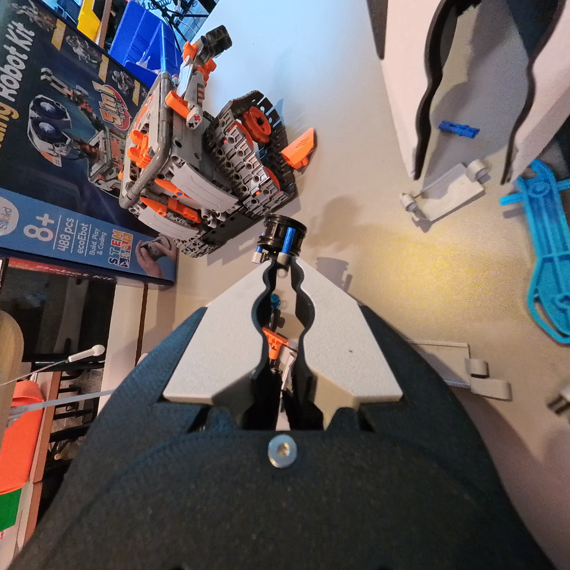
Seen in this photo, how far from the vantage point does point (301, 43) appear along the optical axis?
0.27 m

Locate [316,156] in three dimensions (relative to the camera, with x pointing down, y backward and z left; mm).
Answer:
(-125, -232, -30)

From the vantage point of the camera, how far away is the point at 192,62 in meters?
0.20

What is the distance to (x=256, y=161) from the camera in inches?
7.98

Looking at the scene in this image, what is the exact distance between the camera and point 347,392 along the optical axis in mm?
64

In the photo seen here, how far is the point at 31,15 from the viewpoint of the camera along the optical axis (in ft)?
0.91

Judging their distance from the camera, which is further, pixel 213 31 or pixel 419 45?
pixel 213 31

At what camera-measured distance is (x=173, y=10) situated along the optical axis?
7.868 ft

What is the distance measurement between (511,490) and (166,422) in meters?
0.16

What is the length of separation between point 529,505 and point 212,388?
0.527 ft

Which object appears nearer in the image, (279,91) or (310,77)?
(310,77)

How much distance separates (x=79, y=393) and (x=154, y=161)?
13.136 feet

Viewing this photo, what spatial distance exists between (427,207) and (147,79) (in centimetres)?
49.0

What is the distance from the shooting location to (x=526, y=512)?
0.11 m

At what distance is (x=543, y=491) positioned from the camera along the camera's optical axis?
11.0cm

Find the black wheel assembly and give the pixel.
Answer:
[282,236]

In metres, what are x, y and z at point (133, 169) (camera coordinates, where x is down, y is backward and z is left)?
(-0.106, -0.218, 0.139)

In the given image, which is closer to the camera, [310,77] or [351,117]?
[351,117]
